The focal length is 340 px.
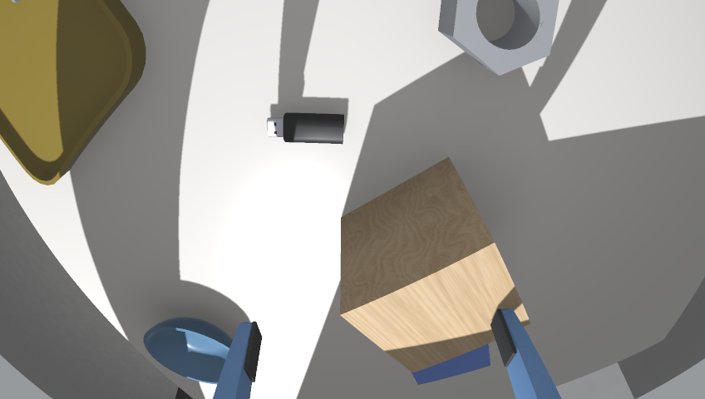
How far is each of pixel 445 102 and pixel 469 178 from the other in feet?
0.13

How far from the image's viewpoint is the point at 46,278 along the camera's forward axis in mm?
1272

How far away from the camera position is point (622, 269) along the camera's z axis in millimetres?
201

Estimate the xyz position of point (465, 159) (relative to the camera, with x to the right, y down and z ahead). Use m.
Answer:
(0.051, -0.018, 0.149)

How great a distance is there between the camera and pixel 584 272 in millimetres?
198

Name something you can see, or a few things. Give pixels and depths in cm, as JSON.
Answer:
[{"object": "plug", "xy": [308, 128], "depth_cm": 13.1}, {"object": "nut", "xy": [515, 43], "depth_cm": 10.7}, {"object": "bowl", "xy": [189, 347], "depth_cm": 22.8}, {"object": "tray", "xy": [63, 77], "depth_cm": 11.5}, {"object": "block", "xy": [423, 271], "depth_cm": 10.9}]

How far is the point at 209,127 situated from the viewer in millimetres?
138

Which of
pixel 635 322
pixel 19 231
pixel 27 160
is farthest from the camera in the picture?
pixel 19 231

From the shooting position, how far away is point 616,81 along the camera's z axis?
4.92 inches

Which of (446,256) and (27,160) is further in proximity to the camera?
(27,160)

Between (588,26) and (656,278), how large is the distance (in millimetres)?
244

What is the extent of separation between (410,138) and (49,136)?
0.615ft

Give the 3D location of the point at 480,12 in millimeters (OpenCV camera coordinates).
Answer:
(50, -73, 113)

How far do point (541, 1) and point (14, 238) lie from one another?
81.70 inches

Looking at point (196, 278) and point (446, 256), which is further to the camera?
point (196, 278)

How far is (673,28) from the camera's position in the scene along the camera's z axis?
0.10 meters

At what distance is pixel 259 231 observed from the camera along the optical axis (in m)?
0.17

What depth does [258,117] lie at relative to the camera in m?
0.14
